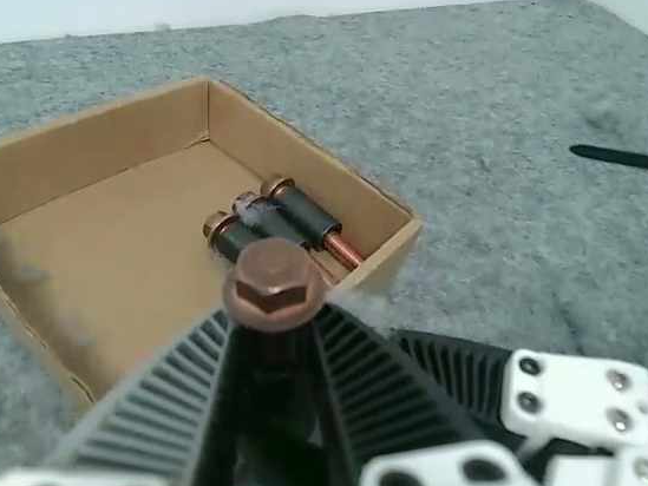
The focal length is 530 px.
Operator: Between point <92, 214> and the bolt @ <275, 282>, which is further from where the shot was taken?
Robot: point <92, 214>
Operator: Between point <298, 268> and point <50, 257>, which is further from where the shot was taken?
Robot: point <50, 257>
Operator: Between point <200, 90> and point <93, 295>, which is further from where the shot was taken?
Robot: point <200, 90>
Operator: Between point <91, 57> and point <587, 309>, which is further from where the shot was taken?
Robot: point <91, 57>
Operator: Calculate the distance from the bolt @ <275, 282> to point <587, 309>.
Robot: 0.208 m
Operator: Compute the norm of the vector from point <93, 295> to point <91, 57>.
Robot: 0.204 m
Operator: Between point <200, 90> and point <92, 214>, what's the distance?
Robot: 0.088 m
